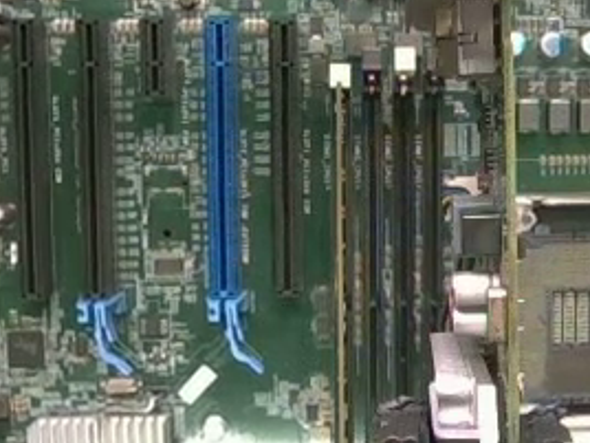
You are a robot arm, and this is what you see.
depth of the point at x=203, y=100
11.4 inches
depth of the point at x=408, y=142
11.2 inches
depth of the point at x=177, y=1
11.3 inches
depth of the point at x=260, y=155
11.4 inches
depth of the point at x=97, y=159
11.3 inches
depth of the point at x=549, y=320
11.4 inches
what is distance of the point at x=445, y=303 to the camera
11.4 inches
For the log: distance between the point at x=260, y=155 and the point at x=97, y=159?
2.0 inches
